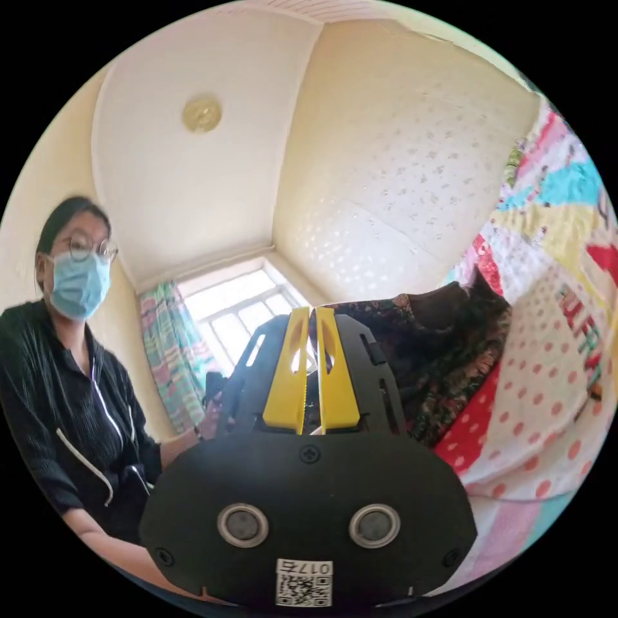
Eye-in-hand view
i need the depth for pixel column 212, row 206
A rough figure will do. 2.0 m.
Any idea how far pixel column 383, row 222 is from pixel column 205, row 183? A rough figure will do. 2.2 m.
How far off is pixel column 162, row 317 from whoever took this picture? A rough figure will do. 1.8 m.
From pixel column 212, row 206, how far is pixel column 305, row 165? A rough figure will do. 1.4 m.
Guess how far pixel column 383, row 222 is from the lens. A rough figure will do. 1.6 m.
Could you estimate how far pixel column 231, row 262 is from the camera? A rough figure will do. 2.7 m.
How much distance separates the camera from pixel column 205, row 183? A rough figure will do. 1.7 m.
